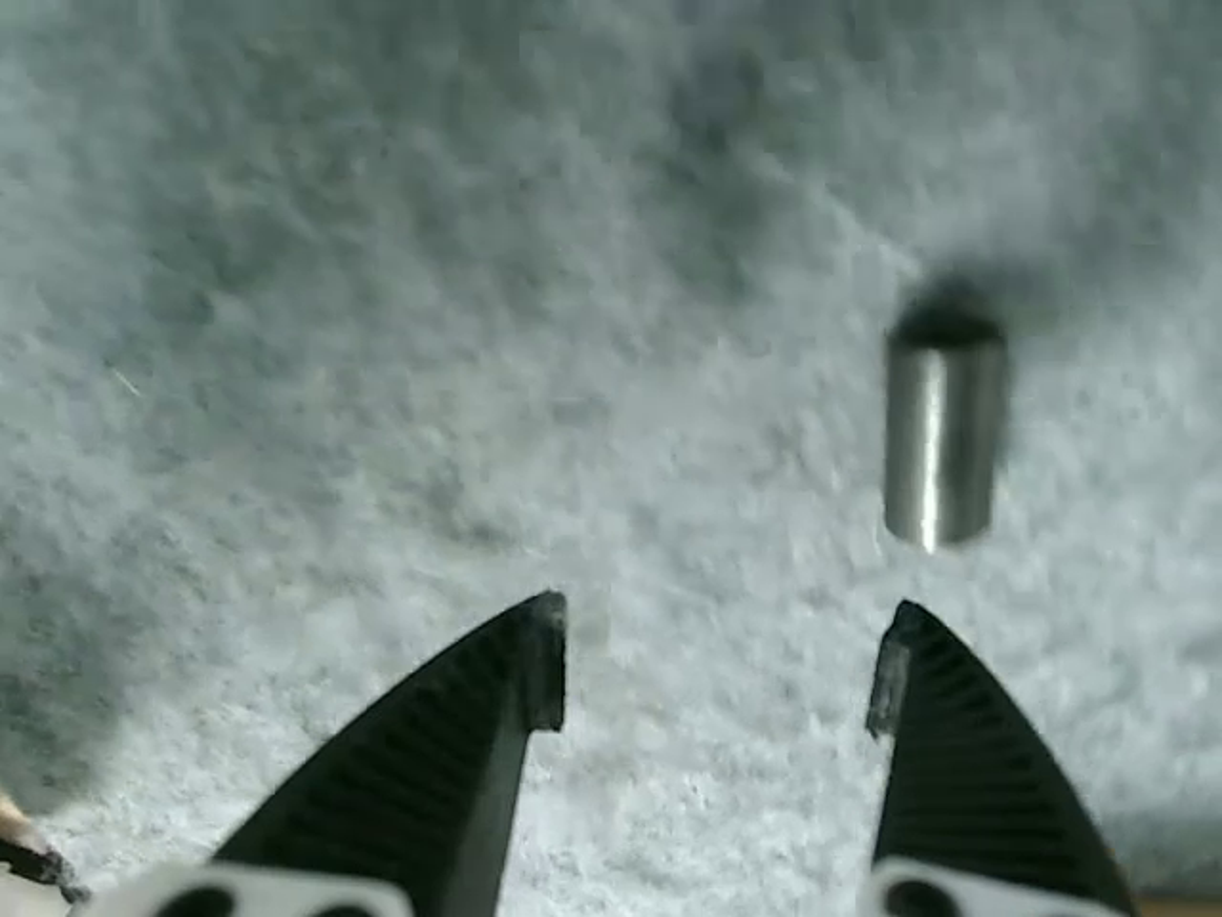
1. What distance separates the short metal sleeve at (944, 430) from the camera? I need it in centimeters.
13.4cm
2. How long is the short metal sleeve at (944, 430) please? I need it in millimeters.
38mm
